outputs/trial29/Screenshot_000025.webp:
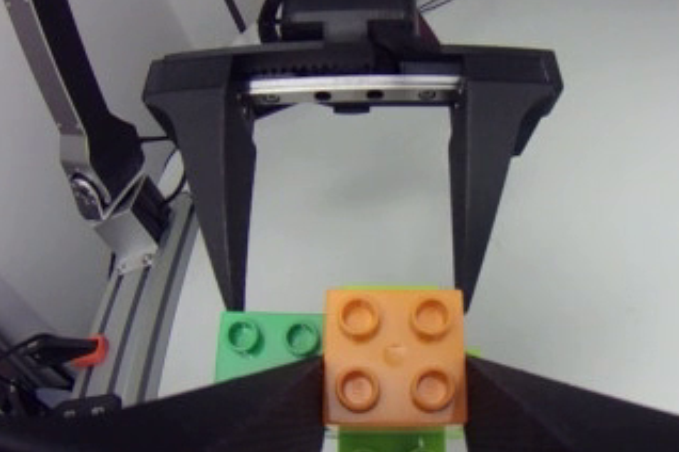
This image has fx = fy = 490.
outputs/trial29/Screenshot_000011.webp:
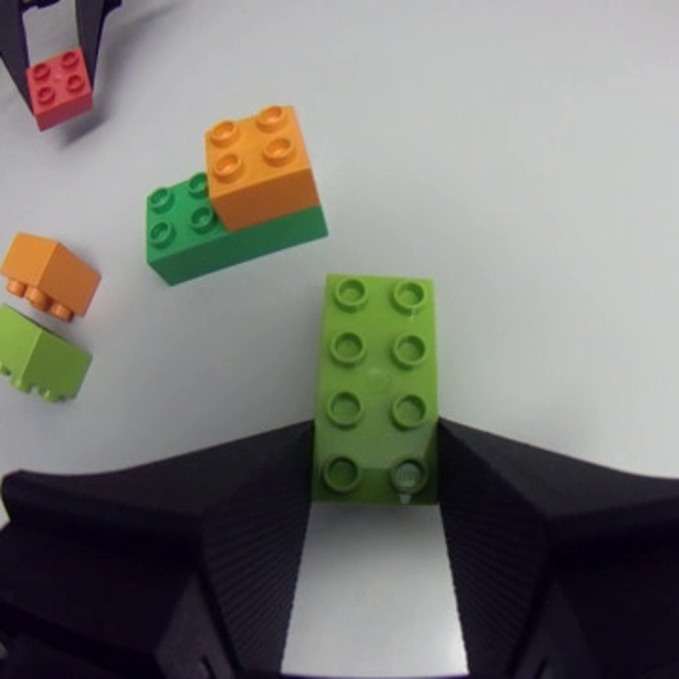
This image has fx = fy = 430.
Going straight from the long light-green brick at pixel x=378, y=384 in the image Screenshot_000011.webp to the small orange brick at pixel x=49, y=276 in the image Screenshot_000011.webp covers 5 inches.
